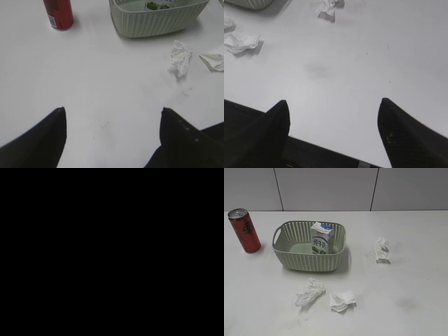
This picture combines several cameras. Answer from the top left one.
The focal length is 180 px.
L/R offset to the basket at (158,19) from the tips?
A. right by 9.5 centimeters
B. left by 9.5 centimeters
A
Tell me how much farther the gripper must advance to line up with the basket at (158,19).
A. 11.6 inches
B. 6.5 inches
A
